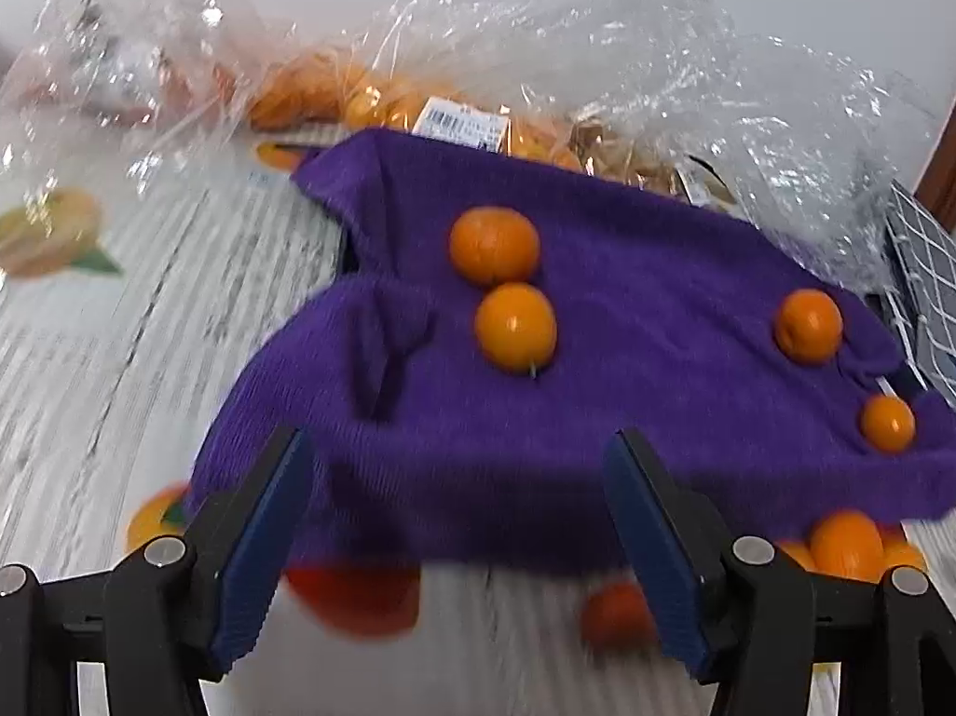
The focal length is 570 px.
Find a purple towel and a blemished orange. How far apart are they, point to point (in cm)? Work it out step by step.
Purple towel: at (444, 457), depth ~ 14.3 cm
Blemished orange: at (516, 318), depth ~ 21.2 cm
Difference across the image ~ 4.1 cm
Depth difference = 21.2 - 14.3 = 6.9 cm
Distance = sqrt(difference across the image**2 + depth difference**2) = sqrt(4.1**2 + 6.9**2) = 8.0 cm
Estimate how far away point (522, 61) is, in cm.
39.4
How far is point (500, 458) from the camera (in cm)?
14.7
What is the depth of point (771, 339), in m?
0.30
